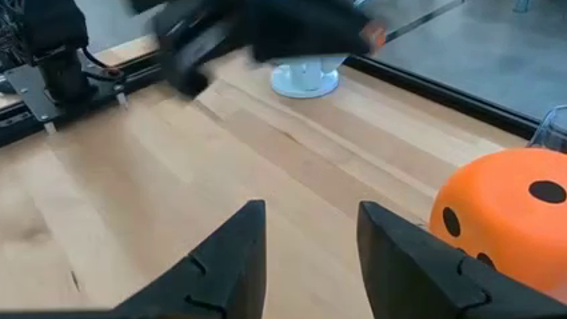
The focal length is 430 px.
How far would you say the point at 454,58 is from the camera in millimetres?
2523

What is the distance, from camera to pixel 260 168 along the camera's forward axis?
51.0 centimetres

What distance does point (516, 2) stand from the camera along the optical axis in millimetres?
3079

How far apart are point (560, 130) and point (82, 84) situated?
1.946ft

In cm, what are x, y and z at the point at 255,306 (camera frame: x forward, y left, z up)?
(8.4, 0.5, -2.8)

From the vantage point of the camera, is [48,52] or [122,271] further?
[48,52]

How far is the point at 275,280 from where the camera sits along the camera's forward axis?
0.39 meters

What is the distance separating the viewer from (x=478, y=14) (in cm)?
298.1

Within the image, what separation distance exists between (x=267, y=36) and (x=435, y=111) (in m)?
0.38

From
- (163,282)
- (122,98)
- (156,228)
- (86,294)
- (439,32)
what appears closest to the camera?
(163,282)

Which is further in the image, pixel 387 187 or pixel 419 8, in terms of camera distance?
pixel 419 8

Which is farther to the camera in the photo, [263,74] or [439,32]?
[439,32]

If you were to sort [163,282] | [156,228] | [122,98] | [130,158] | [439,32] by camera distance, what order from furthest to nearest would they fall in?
[439,32], [122,98], [130,158], [156,228], [163,282]

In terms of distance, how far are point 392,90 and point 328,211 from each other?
0.26 meters

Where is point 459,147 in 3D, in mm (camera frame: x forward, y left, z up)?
(517, -209, 15)

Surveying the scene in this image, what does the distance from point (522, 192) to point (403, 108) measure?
37.4 centimetres

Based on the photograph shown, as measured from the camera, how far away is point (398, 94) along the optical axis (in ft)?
2.02

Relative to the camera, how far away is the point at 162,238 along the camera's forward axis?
0.44 meters

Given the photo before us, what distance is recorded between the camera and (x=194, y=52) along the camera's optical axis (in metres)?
0.26

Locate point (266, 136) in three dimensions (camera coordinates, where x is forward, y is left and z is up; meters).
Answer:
(0.557, 0.022, 0.030)

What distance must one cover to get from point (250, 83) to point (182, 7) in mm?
405

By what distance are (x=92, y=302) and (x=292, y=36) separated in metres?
0.29

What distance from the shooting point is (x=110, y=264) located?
0.41 meters
